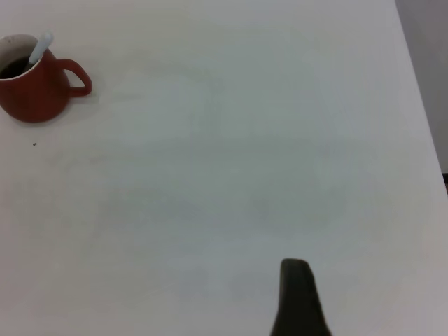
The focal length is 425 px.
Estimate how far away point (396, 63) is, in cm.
63.1
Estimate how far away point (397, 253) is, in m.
0.49
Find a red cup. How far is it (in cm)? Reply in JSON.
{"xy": [35, 90], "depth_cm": 54.0}
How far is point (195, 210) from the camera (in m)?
0.52
